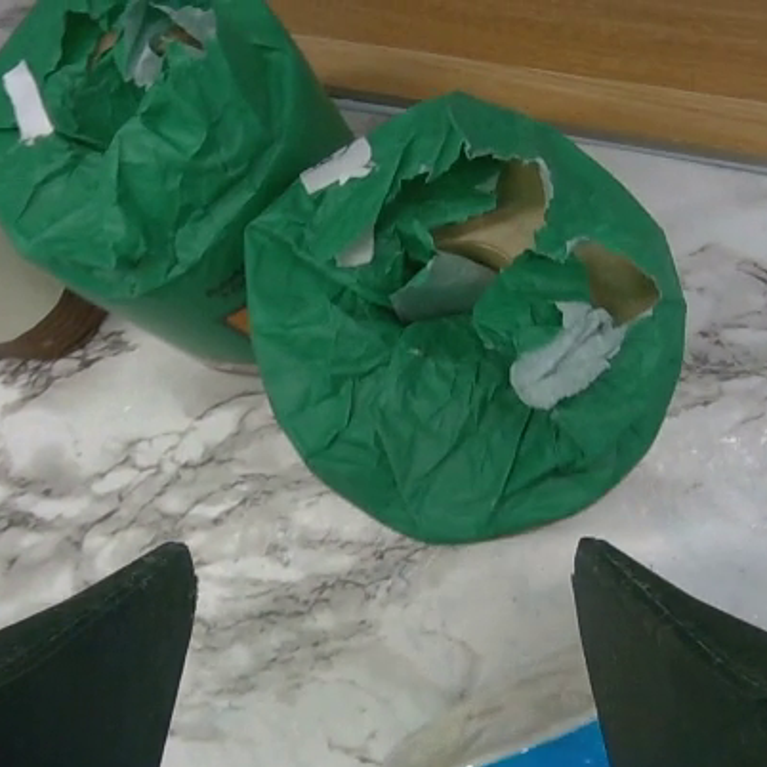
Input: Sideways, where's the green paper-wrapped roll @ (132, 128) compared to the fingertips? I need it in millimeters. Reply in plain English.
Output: The horizontal offset in the image from the tool tip to the green paper-wrapped roll @ (132, 128) is 62 mm left.
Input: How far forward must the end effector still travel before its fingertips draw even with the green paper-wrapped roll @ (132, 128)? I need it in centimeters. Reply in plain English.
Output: Projected onto the approach axis, the distance from the fingertips to the green paper-wrapped roll @ (132, 128) comes to 10.0 cm.
